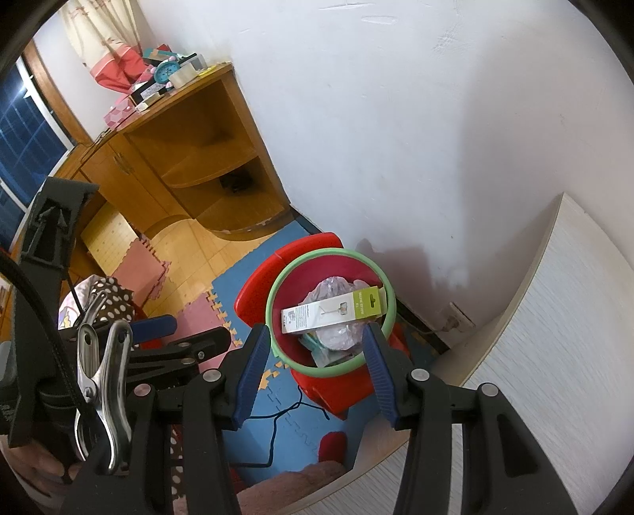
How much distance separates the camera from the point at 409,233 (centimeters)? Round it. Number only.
47
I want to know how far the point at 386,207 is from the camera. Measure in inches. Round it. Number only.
19
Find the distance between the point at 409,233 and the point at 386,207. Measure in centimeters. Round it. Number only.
7
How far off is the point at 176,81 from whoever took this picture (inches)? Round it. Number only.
21
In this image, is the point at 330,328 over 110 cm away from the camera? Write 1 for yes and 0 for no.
0
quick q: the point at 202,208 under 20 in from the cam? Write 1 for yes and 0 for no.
0
